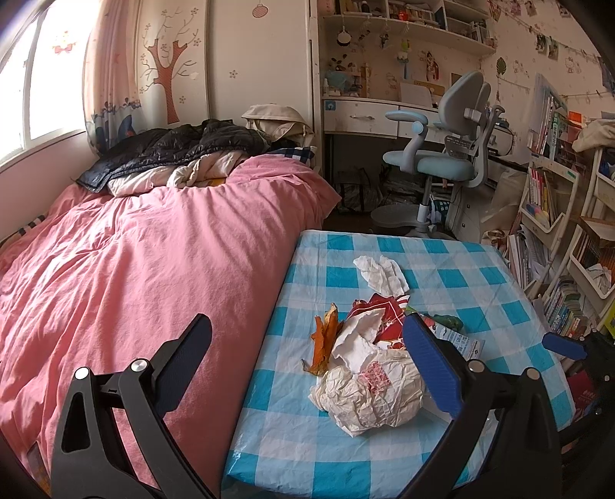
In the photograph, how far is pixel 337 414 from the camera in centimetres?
19.4

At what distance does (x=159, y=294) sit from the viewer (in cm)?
30.3

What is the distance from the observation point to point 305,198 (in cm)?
66.6

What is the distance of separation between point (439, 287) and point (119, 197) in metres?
1.103

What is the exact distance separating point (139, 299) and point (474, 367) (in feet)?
1.300

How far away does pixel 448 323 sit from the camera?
280mm

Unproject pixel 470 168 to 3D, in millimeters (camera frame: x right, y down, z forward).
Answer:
(692, -340, 776)

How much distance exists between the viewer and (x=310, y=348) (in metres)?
0.293

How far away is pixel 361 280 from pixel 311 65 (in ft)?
3.709

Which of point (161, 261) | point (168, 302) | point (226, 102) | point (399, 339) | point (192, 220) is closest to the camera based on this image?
point (399, 339)

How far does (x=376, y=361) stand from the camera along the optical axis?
21.9 cm

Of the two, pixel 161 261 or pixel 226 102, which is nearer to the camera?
pixel 161 261

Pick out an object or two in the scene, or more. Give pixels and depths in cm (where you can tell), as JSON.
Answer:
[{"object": "pink bed", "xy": [134, 268], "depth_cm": 36.8}, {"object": "table", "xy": [346, 461]}]

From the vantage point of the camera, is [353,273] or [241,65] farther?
[241,65]

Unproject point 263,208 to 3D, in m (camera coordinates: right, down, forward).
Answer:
(-0.098, -0.094, 0.532)

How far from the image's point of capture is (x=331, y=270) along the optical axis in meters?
0.432

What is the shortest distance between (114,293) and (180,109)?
135.9cm

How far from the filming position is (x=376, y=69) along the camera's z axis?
1.295m
